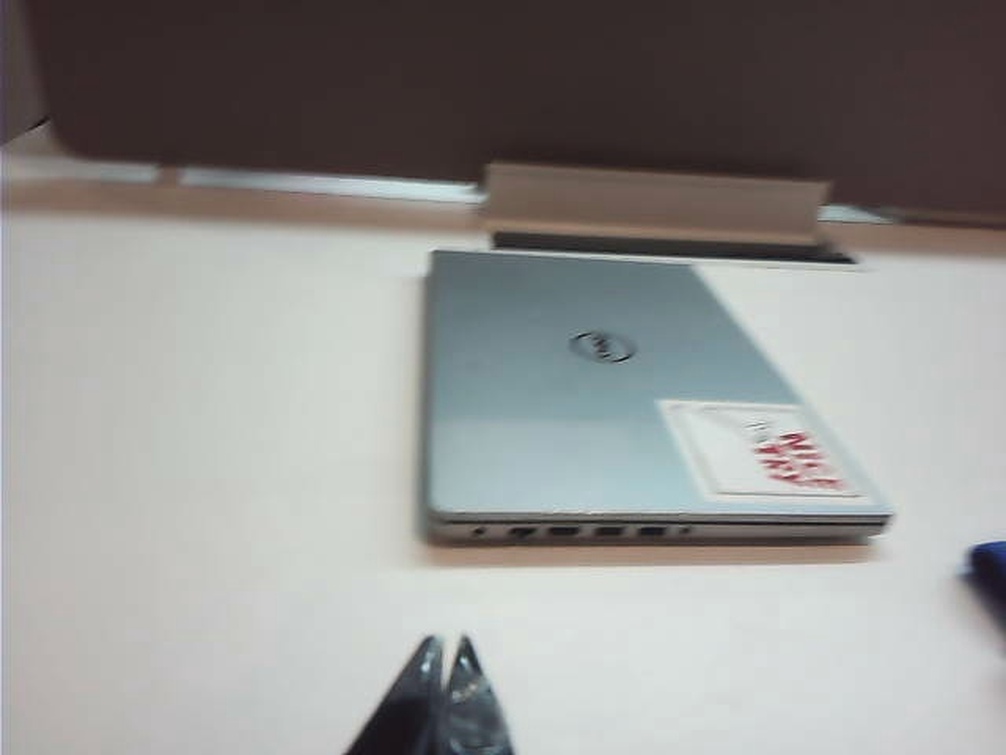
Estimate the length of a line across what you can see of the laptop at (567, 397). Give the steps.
Physical span ≈ 22.7 cm
Endpoints: (425, 397), (799, 397)
Apparent span = 799 - 425 = 374 px
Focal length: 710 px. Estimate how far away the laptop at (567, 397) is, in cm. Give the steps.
Distance = focal length × physical span / apparent span = 710 × 22.7 / 374 = 43.1 cm
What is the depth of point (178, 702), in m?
0.253
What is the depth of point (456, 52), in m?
0.680
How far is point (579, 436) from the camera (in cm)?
37.8
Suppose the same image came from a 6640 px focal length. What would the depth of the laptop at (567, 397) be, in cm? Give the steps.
Distance = focal length × physical span / apparent span = 6640 × 22.7 / 374 = 403.0 cm
